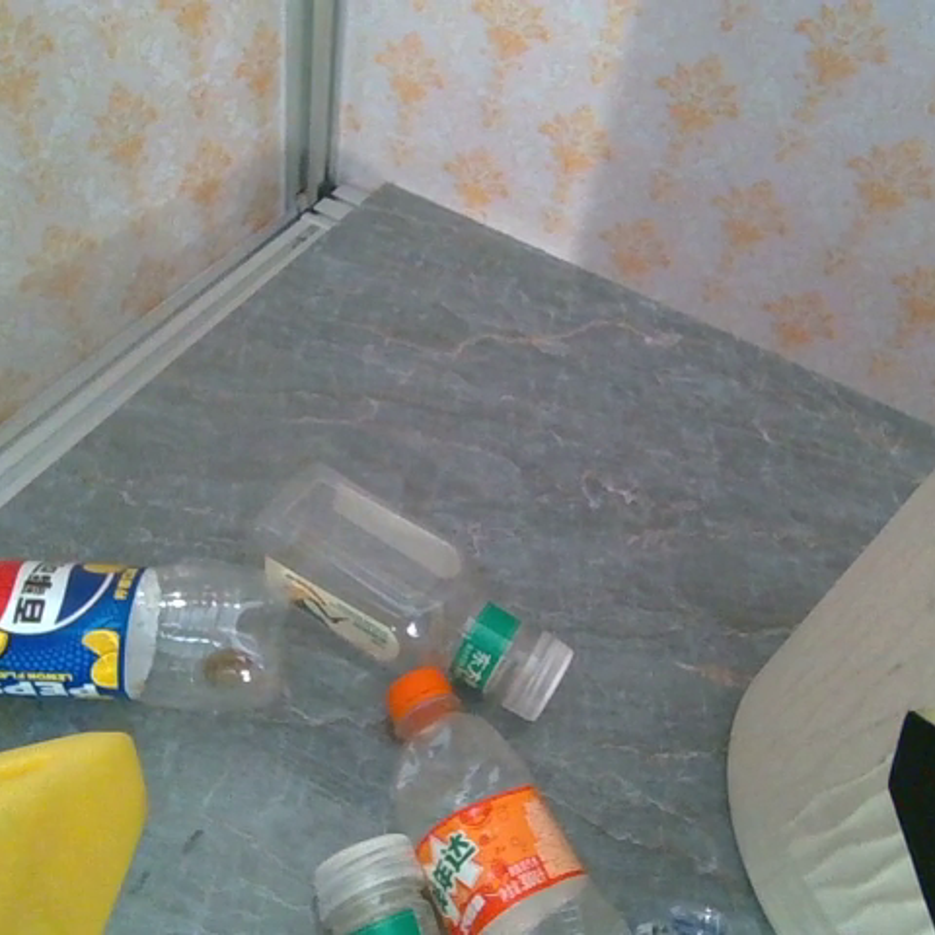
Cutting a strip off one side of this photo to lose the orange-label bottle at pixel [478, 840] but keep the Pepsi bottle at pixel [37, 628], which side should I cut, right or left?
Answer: Right
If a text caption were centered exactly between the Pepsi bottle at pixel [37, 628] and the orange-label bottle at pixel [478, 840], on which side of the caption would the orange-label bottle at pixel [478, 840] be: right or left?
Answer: Right
